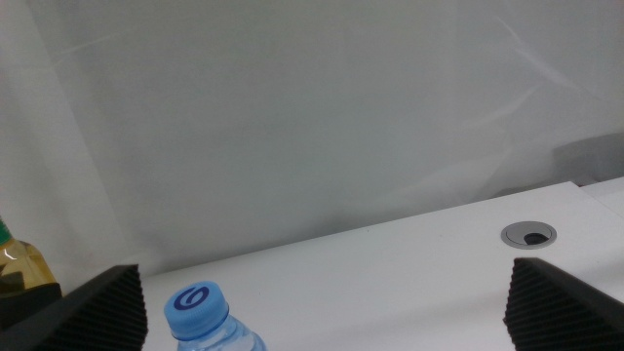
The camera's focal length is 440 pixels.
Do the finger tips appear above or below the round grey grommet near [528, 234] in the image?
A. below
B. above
A
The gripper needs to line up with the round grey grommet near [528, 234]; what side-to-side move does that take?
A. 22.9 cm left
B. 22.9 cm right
B
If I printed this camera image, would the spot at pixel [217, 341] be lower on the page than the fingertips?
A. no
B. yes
B
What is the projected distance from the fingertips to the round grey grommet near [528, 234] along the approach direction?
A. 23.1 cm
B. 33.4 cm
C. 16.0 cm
B
